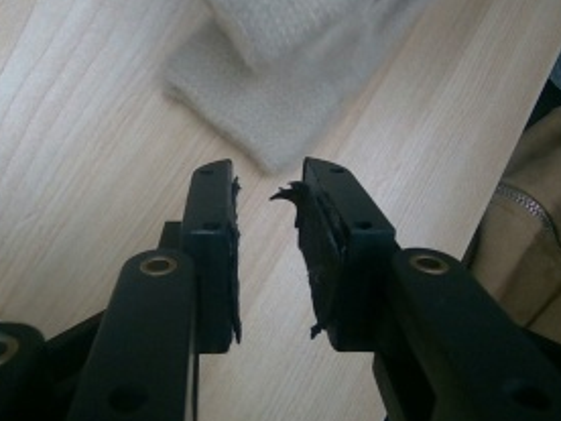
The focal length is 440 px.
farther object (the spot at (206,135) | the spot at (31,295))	spot at (206,135)
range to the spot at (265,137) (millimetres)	211
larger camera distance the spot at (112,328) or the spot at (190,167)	spot at (190,167)
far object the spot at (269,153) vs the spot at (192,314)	spot at (269,153)
